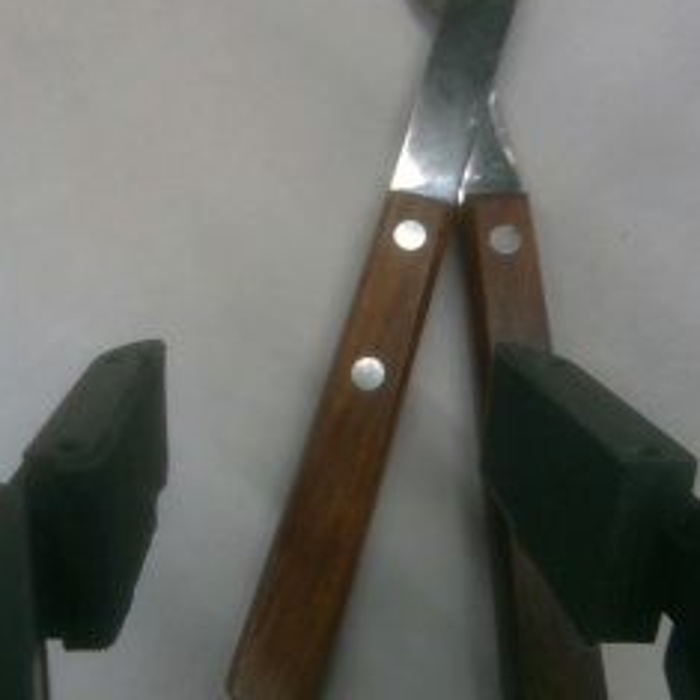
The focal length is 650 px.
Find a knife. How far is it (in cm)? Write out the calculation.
Pixel: (317, 543)
Edges: (343, 333), (411, 354)
Apparent size = √((411 − 343)² + (354 − 333)²) = 71 px
Physical size ≈ 1.3 cm
Distance from the camera = focal length × physical size / apparent size = 650 × 1.3 / 71 = 11.9 cm
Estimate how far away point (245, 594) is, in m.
0.122
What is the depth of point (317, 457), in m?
0.116
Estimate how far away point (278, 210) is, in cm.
13.8
